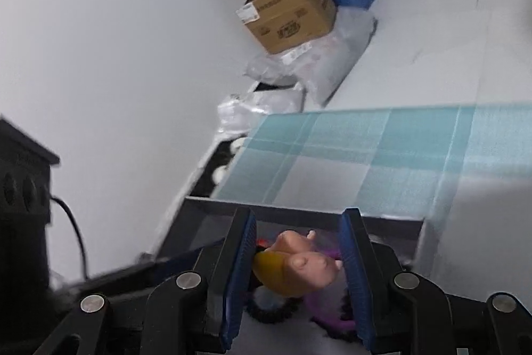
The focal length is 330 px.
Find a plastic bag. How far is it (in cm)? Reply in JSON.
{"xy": [241, 111], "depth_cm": 105.8}
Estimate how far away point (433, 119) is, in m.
0.231
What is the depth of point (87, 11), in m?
0.770
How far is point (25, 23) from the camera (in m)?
0.639
